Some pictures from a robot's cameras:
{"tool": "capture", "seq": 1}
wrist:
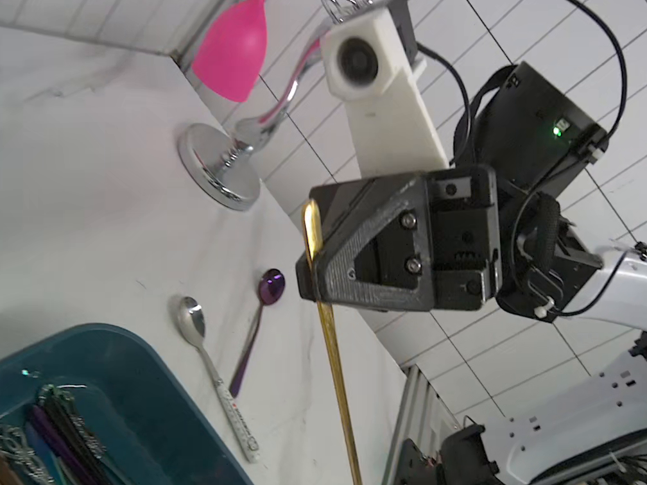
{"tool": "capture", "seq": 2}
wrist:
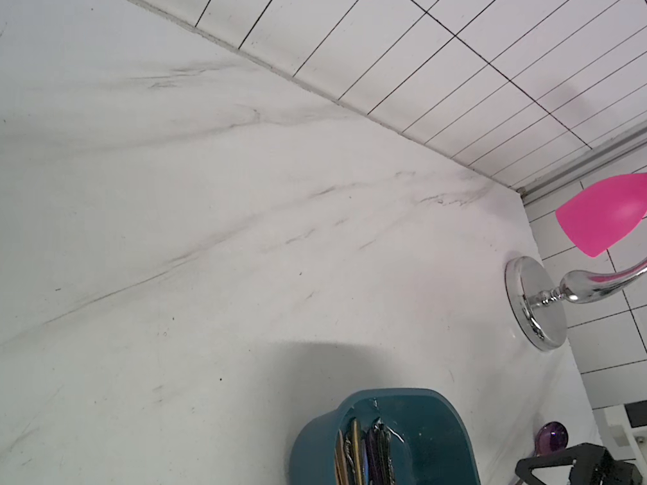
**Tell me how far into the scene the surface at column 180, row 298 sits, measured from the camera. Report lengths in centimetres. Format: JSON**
{"answer_cm": 32}

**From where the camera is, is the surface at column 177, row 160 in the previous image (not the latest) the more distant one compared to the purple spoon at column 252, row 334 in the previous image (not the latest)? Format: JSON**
{"answer": true}

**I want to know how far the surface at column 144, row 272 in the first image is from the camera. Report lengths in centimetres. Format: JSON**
{"answer_cm": 46}

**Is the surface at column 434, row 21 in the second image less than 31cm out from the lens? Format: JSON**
{"answer": false}

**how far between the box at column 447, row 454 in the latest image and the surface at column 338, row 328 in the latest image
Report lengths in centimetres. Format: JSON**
{"answer_cm": 14}

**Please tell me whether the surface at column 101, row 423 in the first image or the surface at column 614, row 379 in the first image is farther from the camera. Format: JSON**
{"answer": "surface at column 614, row 379 in the first image"}

